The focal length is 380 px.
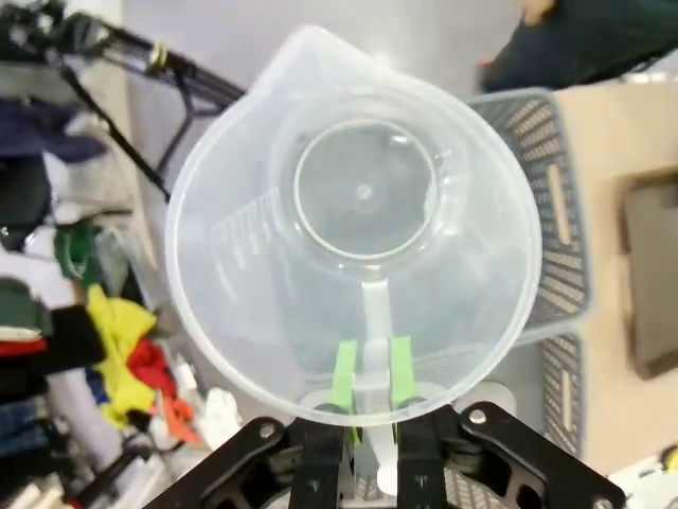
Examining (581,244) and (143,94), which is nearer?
(581,244)

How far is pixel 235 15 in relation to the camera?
1353mm

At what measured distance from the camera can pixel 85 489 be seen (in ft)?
3.655

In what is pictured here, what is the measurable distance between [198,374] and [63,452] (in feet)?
2.093

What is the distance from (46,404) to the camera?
871mm

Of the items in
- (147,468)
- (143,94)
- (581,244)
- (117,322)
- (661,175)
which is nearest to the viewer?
(581,244)

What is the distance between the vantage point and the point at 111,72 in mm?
1411

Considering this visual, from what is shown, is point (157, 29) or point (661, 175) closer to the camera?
point (661, 175)

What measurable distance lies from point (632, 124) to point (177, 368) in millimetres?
1534

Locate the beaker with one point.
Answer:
(360, 212)

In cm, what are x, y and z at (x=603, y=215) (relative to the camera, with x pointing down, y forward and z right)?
(-5.8, 41.6, 34.1)

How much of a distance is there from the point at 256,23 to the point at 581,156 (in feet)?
4.630

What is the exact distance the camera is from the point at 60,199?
1.212 metres

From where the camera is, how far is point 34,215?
109.0 centimetres

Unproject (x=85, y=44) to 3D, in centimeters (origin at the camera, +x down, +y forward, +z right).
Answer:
(-43.9, 56.8, -51.9)

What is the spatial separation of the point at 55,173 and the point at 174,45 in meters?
0.836

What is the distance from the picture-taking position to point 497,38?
48.11 inches

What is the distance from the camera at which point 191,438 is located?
1393mm
